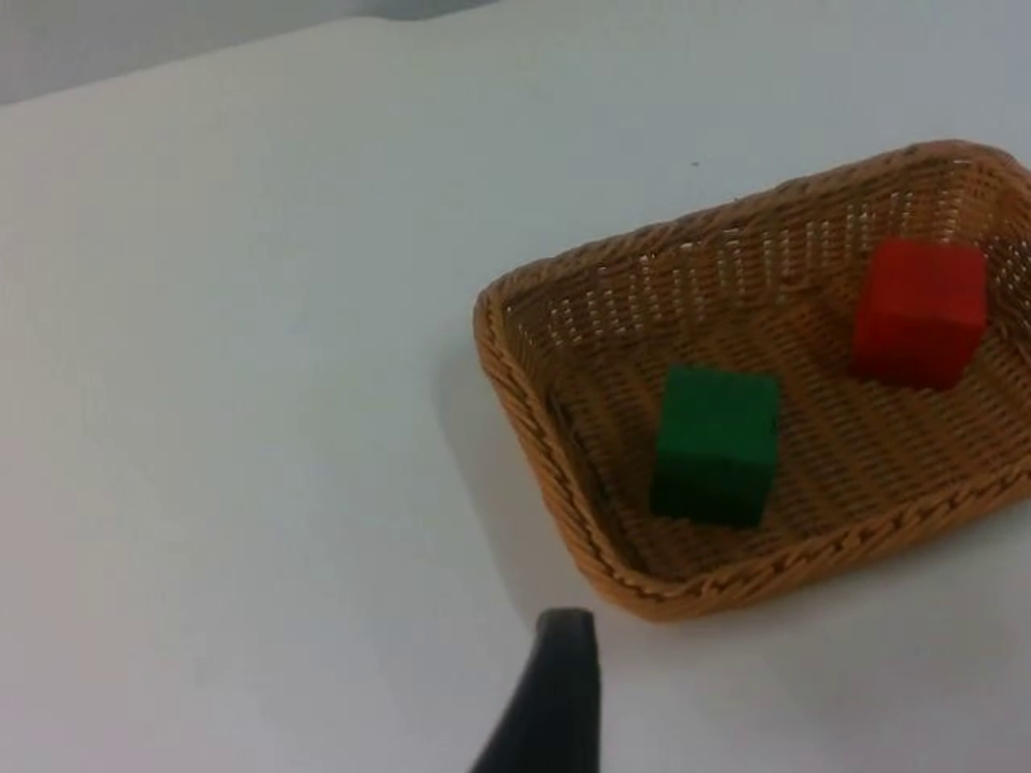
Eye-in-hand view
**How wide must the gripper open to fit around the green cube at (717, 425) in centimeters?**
4.8 centimetres

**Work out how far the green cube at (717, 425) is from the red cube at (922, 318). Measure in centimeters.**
11.4 centimetres

